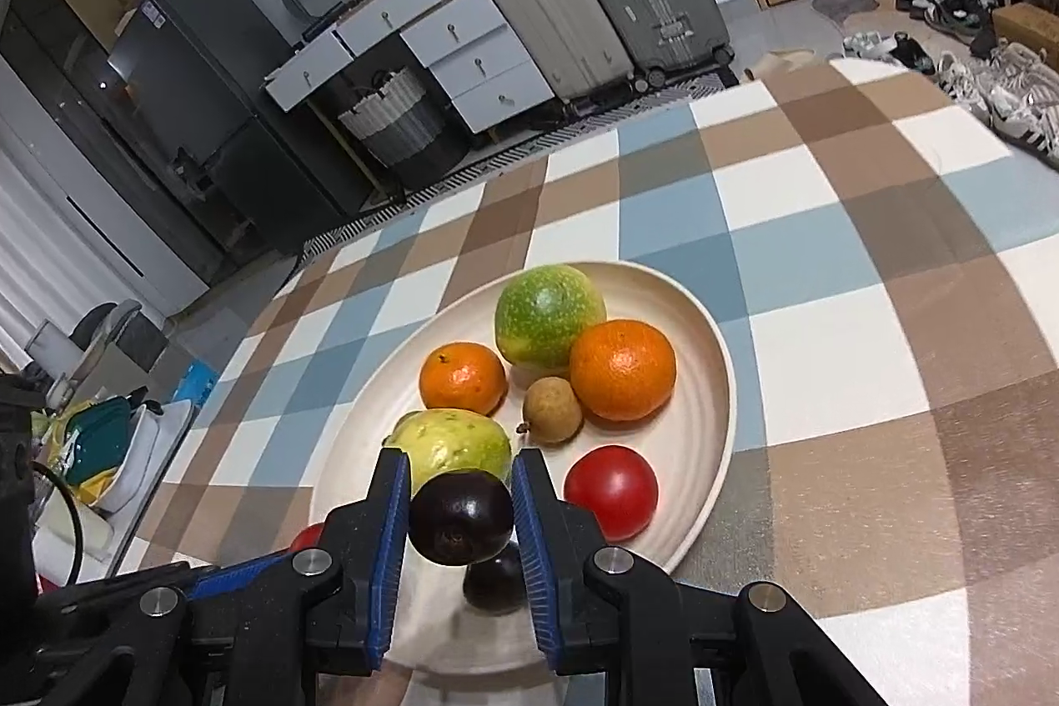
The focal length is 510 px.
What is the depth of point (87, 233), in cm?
295.8
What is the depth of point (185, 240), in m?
3.007
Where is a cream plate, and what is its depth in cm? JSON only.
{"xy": [686, 438], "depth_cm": 18.1}
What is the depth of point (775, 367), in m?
0.181
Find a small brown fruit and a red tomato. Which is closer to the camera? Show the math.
Small brown fruit: at (552, 412), depth ~ 20.4 cm
Red tomato: at (612, 479), depth ~ 16.0 cm
Depths: 16.0 < 20.4
Answer: red tomato
